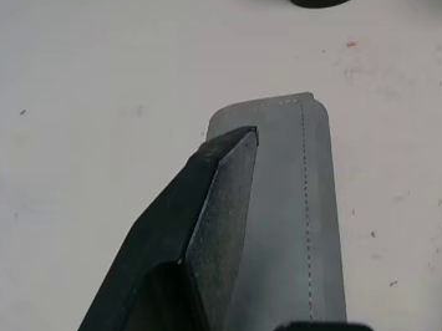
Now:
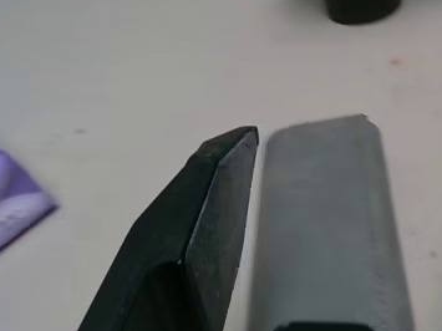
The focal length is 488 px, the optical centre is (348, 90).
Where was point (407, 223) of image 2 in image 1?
[350, 203]
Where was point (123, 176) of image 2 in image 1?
[67, 156]
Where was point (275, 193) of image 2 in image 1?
hidden
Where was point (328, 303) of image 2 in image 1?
[257, 279]
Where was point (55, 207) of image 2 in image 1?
out of view
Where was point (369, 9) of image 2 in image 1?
out of view
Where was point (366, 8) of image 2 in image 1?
out of view
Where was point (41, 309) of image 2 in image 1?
out of view
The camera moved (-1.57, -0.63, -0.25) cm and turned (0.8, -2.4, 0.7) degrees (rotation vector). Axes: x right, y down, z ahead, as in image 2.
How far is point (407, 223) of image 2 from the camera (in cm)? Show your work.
Match in image 1: (350, 203)
Lens distortion: small
Corrected for the turn = (350, 203) rotated by (-0.8, 2.4, -0.7) degrees = (372, 210)
Disparity in x = 372 - 407 = -35 px
Pixels from centre = 372 - 348 = 24 px
Depth = (focal length * move right - pixels from centre * move ahead) / disparity = (488 * (-1.57) - 24 * (-0.25)) / (-35) = (-766.16 - (-6)) / (-35) = -760.16 / (-35) = 21.7 cm
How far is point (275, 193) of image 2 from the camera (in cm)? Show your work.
Match in image 1: hidden, so can't triangulate
Estimated depth ≈ 20.8 cm
